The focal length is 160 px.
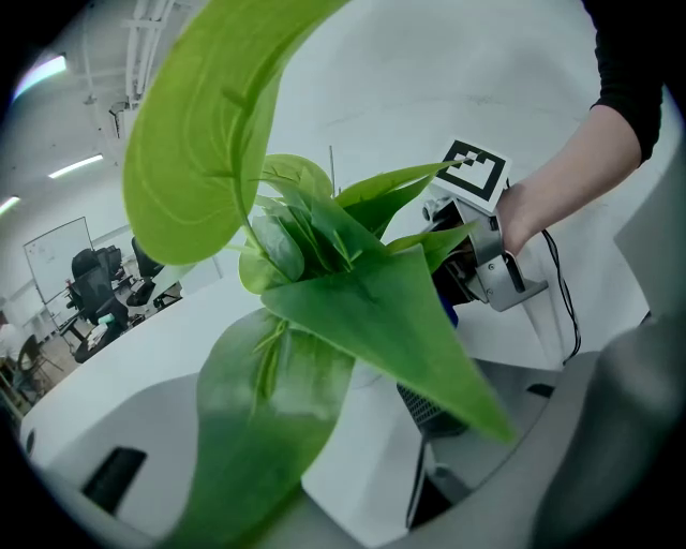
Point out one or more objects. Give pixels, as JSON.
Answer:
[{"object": "broad leaf", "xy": [267, 419]}]

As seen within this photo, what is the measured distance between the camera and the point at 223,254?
2.882 ft
